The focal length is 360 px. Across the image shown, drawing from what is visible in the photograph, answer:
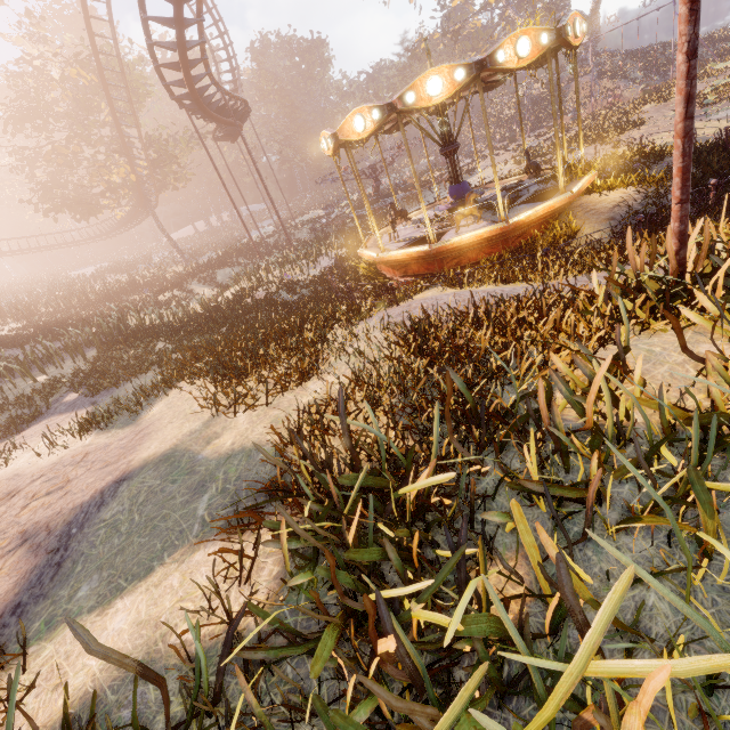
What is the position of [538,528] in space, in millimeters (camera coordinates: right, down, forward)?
(1015, 955, 2129)

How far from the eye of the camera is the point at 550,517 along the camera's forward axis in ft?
9.14

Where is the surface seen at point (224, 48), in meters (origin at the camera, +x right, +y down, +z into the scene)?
(-12.89, -28.97, 33.41)

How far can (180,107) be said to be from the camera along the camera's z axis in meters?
18.4

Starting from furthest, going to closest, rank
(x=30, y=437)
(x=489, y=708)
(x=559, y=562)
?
(x=30, y=437)
(x=489, y=708)
(x=559, y=562)

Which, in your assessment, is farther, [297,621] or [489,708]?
[297,621]

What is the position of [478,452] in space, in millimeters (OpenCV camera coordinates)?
(1124, 864, 3615)

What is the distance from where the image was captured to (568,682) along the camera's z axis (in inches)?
58.5

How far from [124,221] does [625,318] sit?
5203cm

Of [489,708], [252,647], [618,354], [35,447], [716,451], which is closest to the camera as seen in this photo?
[489,708]

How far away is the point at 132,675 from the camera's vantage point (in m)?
2.95

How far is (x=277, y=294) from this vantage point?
16.4 metres

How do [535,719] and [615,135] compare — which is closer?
[535,719]

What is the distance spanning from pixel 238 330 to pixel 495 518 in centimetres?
1039

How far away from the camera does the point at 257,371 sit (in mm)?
6867

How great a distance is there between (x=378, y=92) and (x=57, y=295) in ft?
255

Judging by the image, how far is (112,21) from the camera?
23906 mm

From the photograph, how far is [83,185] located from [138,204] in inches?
261

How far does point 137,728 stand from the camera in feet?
7.53

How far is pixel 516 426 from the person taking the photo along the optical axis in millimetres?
3295

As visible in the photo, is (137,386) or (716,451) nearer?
(716,451)

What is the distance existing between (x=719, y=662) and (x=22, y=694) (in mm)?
4957

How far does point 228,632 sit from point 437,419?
2.13 metres
